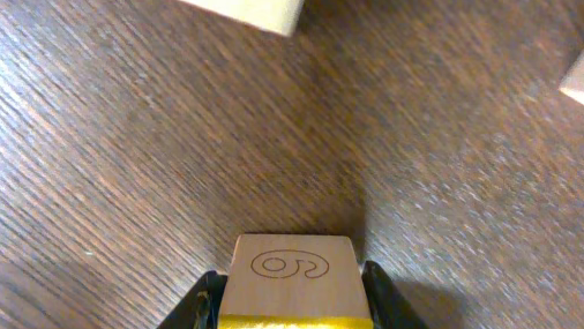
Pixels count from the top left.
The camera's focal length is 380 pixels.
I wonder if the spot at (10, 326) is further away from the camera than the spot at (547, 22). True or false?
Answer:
True.
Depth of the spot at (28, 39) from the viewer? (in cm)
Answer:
8.5 cm.
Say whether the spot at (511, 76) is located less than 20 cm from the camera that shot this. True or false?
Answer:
True.
